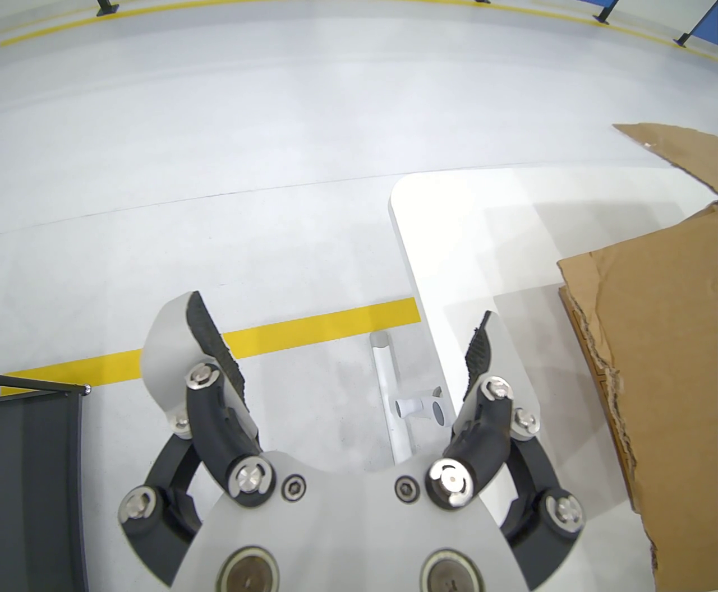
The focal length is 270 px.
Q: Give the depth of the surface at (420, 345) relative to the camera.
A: 96.0 centimeters
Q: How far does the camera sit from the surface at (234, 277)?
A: 98.9 centimeters
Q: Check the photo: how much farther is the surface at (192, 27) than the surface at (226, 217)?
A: 45.4 centimeters
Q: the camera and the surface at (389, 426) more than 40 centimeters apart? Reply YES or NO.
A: YES
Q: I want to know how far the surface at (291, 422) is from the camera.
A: 83.3 centimeters
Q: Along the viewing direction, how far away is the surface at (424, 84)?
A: 150.4 centimeters
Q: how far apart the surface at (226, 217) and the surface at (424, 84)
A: 138.0 centimeters
